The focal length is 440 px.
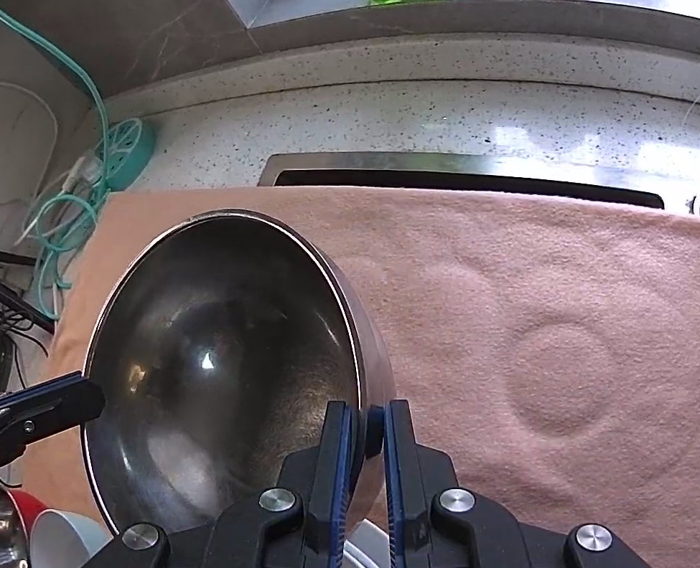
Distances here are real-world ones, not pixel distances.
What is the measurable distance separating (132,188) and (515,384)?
0.496 m

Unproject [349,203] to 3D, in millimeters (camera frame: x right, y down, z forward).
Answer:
(-1, -59, 322)

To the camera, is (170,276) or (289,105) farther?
(289,105)

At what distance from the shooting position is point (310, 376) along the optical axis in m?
0.163

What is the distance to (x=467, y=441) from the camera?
22.5 centimetres

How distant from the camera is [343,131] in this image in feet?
1.336

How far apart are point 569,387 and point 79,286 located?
1.482 feet

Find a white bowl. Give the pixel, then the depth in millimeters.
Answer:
[62, 547], 253 millimeters

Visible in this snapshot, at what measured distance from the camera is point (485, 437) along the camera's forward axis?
0.223m

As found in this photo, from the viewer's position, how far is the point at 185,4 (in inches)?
14.99

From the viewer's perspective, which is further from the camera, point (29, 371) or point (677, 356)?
point (29, 371)

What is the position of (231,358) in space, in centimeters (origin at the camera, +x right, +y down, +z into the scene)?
(-5.0, 3.1, 18.1)

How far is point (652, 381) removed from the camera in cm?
20.0

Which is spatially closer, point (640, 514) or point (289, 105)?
point (640, 514)

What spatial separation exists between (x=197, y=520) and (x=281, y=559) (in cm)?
11.4

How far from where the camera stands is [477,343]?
247mm

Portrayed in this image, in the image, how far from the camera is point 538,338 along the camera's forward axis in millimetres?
236

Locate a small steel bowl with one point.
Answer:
(5, 540)

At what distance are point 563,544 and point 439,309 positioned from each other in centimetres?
20.2
